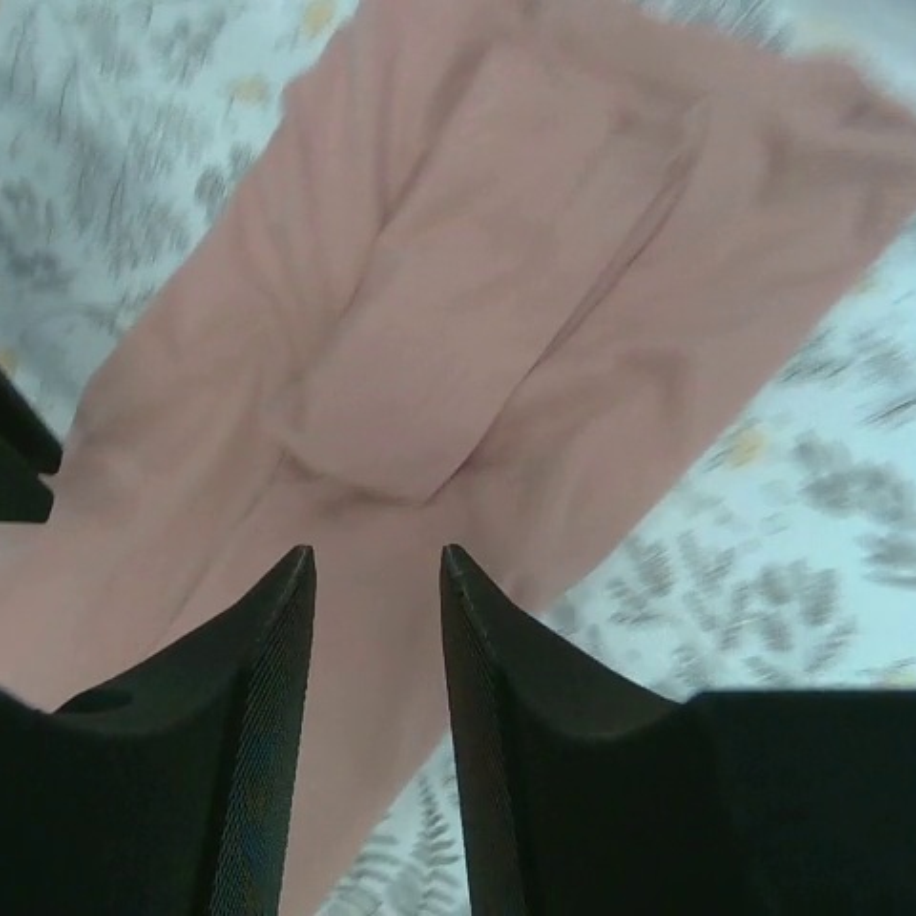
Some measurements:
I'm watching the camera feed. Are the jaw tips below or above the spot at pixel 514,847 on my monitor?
In the camera image, the jaw tips are above the spot at pixel 514,847.
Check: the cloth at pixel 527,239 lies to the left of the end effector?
no
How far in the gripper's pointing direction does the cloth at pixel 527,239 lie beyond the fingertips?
The cloth at pixel 527,239 is 17.8 cm ahead.
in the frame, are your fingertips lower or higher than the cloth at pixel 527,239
The fingertips are lower in the frame.
